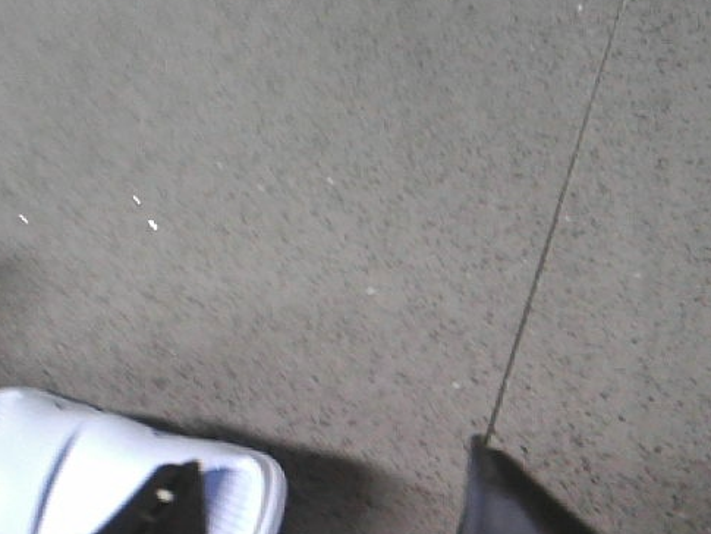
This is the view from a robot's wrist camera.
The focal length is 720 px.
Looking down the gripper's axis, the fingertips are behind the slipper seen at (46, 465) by 23.8 cm.
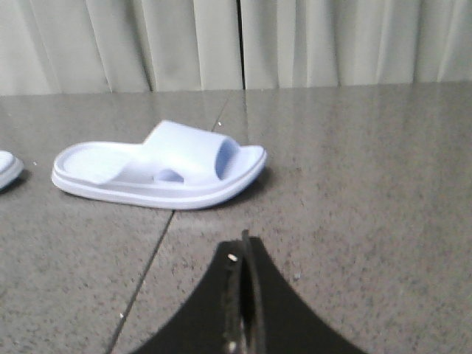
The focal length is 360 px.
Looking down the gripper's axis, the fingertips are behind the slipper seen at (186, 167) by 24.0 cm.
